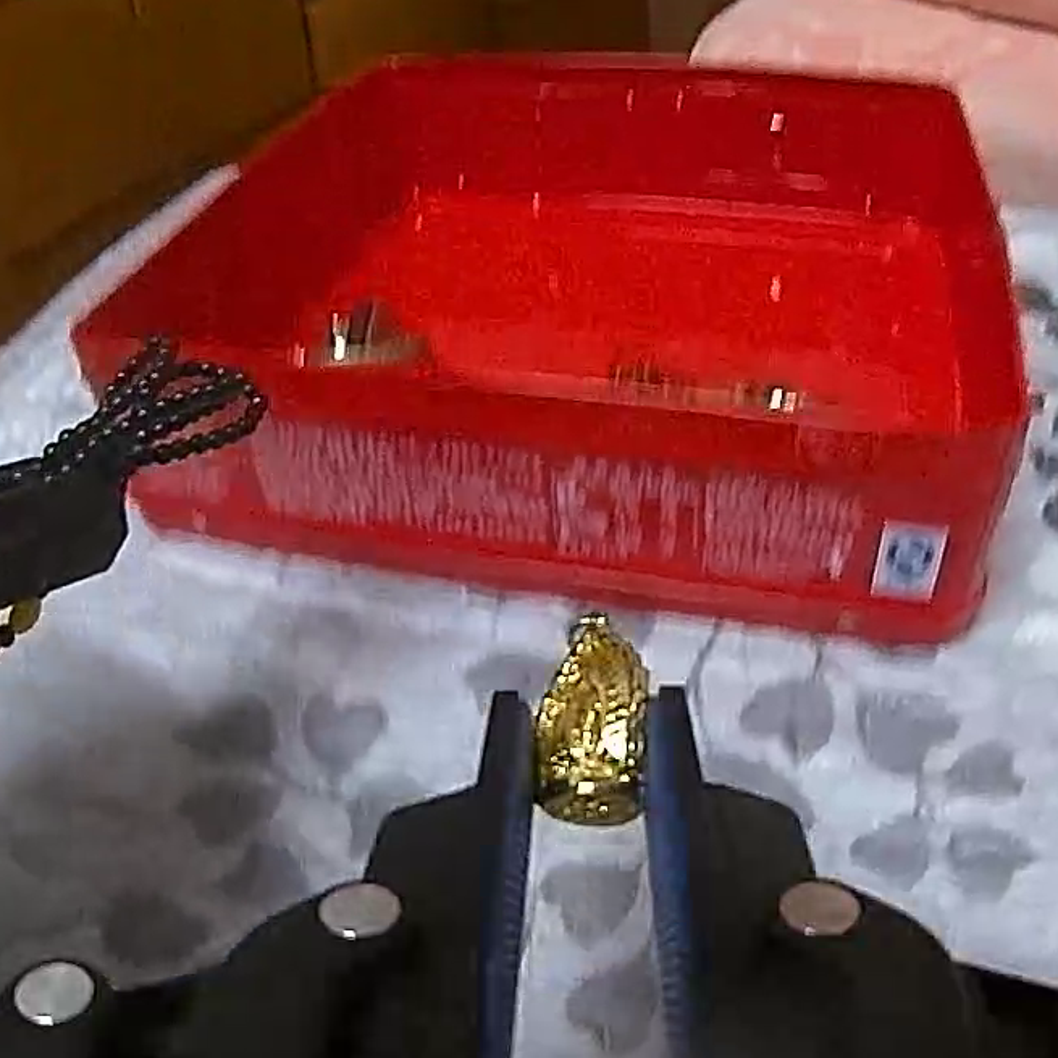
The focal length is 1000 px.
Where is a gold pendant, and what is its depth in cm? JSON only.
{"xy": [596, 695], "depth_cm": 12.0}
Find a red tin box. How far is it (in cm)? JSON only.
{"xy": [695, 346], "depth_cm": 34.3}
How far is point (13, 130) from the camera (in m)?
1.332
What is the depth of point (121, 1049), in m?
0.062
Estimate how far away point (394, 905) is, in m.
0.077
